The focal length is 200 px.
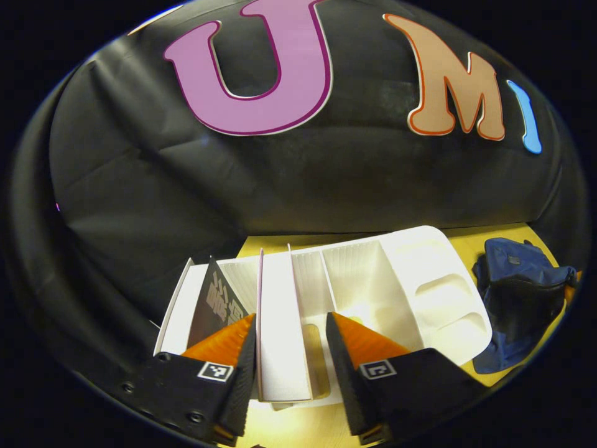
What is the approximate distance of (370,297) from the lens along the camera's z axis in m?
0.29

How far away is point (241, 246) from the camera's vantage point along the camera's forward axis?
497 mm

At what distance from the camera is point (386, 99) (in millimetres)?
217

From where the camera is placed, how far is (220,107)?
0.23 m

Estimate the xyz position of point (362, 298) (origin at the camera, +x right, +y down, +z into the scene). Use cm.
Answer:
(10.8, 14.1, 30.0)

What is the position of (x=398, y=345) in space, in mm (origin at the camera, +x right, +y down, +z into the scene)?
(59, 79, 84)

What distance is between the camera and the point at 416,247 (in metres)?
0.23

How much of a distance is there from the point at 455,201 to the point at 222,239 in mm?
575

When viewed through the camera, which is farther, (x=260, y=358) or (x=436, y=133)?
(x=436, y=133)

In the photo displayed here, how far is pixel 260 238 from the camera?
1.600ft

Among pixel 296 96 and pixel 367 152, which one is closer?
pixel 296 96

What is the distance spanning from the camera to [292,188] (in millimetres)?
350

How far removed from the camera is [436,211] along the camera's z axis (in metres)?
0.39

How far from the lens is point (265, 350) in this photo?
9.9 centimetres

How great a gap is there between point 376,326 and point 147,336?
0.57 meters

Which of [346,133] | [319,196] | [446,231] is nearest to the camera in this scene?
[346,133]

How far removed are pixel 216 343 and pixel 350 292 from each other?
9.54 inches

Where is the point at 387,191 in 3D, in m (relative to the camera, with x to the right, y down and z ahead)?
(0.171, -0.071, 0.350)

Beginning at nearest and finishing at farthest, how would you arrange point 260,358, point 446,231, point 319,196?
point 260,358
point 319,196
point 446,231

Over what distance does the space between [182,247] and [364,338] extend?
1.444 ft

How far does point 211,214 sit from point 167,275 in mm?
215

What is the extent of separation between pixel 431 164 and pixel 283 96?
29.0 centimetres

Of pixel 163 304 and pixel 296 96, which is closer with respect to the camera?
pixel 296 96
